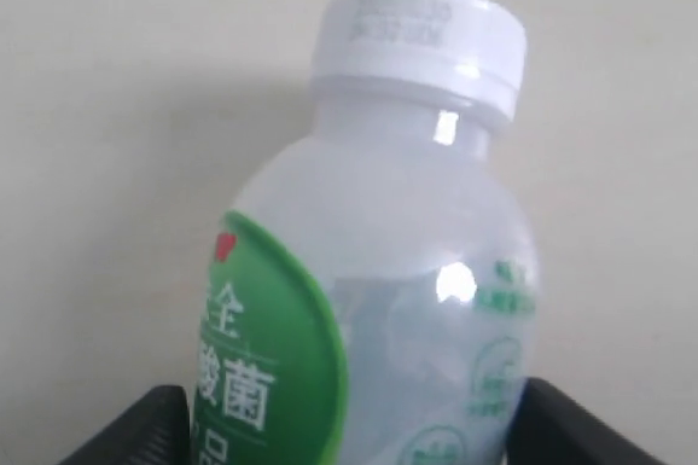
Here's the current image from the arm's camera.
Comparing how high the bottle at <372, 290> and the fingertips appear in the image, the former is higher.
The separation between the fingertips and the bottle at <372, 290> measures 43 mm.
